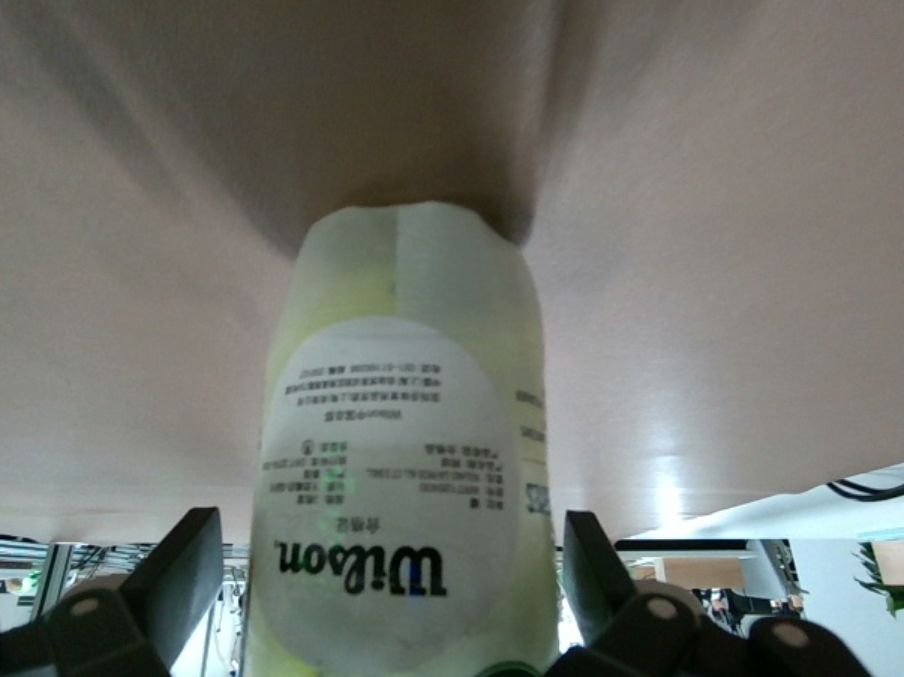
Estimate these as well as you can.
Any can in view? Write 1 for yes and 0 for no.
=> 1
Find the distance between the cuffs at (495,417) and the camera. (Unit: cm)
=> I don't see any cuffs in this image.
